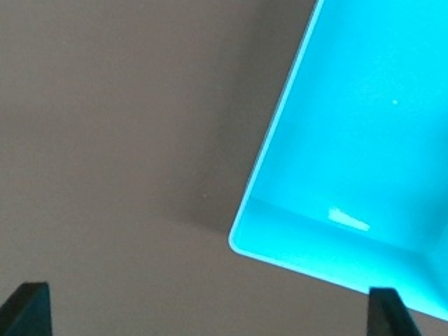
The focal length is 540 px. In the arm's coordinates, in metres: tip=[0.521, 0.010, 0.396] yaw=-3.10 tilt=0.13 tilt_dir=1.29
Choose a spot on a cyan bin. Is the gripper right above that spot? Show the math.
Cyan bin: at (429, 129)
Going straight down, the gripper lands at: (250, 67)
Gap right in the image ≈ 0.184 m
Gap up in the image ≈ -0.068 m
Image right, in the arm's axes = (cos(yaw), sin(yaw)) = (cos(-3.10), sin(-3.10)) = (-0.999, -0.042)
Image up, in the arm's axes = (-sin(yaw), cos(yaw)) = (0.042, -0.999)
Move = gap right × image right + gap up × image up = 0.184 × (-0.999, -0.042) + (-0.068) × (0.042, -0.999) = (-0.187, 0.060) m
Goal = tip + move = (0.521, 0.010) + (-0.187, 0.060) = (0.334, 0.070) m
Length of the move = √((-0.187)² + 0.060²) = 0.196 m
Lined up (within 0.02 m)? 0.196 ≥ 0.02, so no
